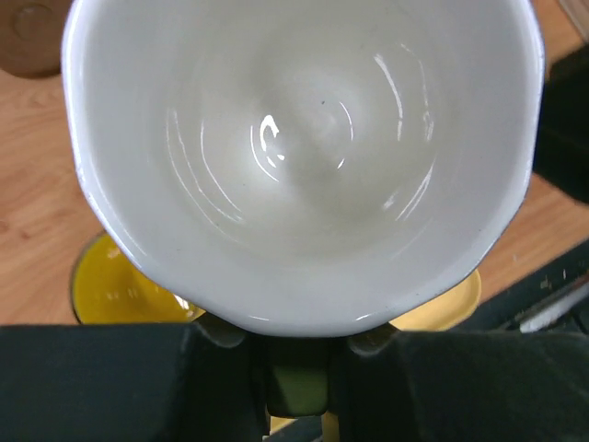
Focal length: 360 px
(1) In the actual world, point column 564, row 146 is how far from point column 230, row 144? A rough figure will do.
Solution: 153 mm
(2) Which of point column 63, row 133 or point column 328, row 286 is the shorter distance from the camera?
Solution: point column 328, row 286
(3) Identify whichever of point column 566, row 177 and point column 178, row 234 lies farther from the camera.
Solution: point column 566, row 177
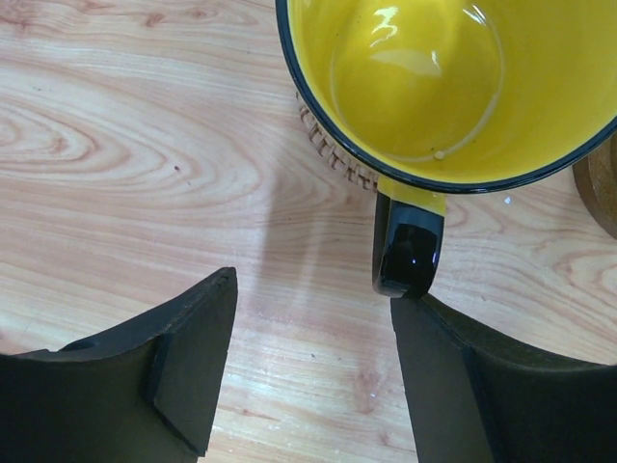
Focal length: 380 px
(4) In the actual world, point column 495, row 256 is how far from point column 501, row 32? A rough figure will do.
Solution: 98 mm
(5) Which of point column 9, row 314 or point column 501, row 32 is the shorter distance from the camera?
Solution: point column 501, row 32
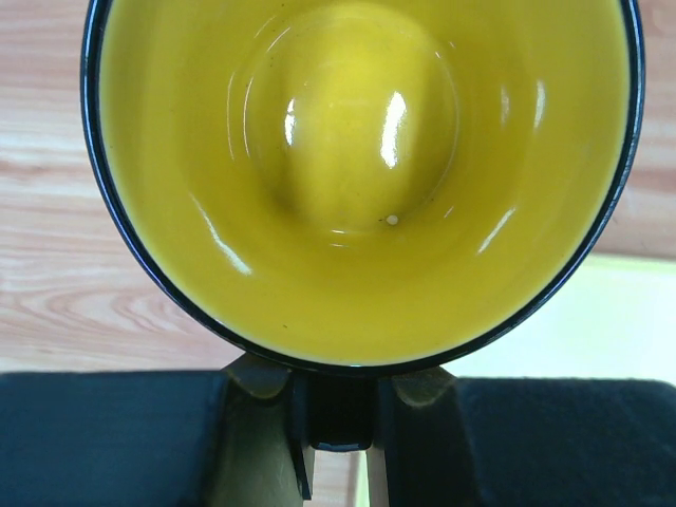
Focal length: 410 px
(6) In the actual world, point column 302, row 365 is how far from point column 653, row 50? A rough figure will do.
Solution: 270 mm
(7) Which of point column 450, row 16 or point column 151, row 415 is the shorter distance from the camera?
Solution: point column 151, row 415
